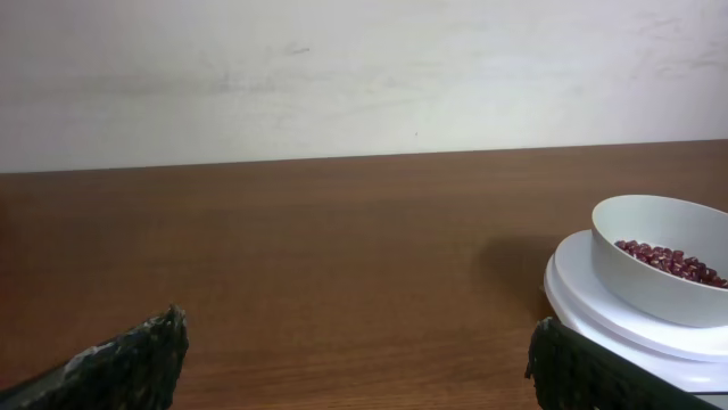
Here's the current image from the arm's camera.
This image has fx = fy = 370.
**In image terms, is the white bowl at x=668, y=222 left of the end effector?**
no

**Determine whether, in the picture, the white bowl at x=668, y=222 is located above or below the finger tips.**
above

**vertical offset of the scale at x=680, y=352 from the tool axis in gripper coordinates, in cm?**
down by 12.5

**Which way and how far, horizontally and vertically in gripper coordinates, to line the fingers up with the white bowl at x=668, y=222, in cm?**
right by 26.2 and down by 7.9

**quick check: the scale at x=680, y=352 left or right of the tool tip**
right

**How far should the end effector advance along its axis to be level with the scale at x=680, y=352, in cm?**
10.8

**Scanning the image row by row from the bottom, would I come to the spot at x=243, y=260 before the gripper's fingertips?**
no

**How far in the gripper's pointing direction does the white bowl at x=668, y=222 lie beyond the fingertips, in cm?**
20.7

